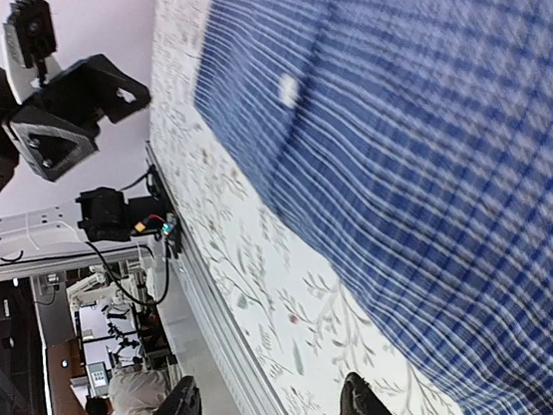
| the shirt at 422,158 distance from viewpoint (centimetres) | 9.1 |
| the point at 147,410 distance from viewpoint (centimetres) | 221.8 |
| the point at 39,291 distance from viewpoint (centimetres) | 89.6 |
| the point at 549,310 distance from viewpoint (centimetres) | 6.7 |
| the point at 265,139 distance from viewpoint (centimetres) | 15.7 |
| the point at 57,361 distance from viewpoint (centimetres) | 413.3 |
